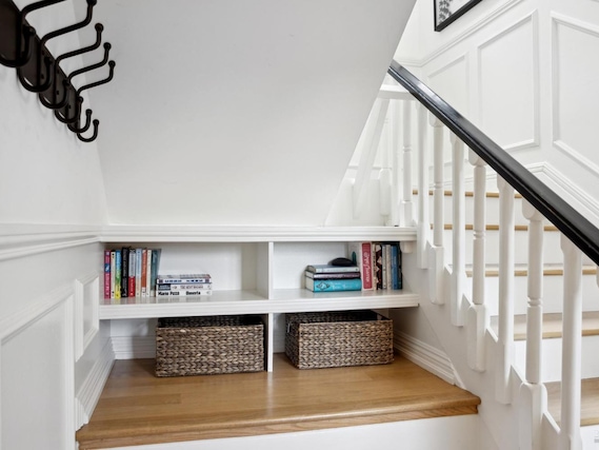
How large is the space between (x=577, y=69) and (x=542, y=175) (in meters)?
0.47

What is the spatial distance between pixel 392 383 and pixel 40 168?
1.30m

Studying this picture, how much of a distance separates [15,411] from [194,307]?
88cm

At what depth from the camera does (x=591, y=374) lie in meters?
1.47

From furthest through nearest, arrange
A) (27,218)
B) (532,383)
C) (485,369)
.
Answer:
(485,369), (532,383), (27,218)

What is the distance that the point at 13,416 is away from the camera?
2.33 feet

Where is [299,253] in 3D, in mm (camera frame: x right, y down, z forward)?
(-1, 137, 2092)

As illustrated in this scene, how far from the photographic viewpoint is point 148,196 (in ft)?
5.69

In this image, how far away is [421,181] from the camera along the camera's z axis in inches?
67.8

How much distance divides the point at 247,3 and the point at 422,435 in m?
1.39

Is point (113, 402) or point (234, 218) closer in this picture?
point (113, 402)

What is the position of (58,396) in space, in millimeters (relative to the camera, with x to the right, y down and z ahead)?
(-550, 391, 983)

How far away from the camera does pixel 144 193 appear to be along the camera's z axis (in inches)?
67.4

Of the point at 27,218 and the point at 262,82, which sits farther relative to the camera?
the point at 262,82

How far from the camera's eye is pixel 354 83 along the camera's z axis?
57.0 inches

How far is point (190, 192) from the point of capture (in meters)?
1.75

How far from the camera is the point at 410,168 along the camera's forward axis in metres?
1.84

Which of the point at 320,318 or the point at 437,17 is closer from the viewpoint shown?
the point at 320,318

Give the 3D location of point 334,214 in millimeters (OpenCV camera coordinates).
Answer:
(181, -55, 2266)

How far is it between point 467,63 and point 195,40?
190 cm

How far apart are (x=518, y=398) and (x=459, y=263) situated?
0.45 m

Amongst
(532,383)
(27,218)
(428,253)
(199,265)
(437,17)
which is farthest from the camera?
(437,17)

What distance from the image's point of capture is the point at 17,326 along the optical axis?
27.9 inches
